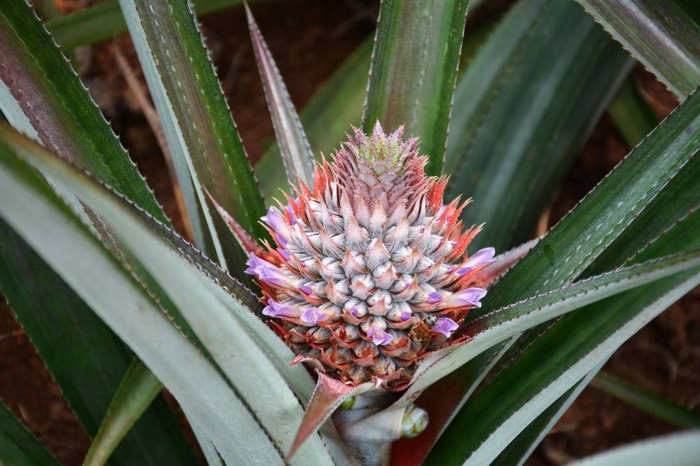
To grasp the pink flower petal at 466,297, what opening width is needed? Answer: 0.6 cm.
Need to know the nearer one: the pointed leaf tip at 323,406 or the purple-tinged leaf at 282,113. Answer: The pointed leaf tip.
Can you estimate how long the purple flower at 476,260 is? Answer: 2.1 cm.
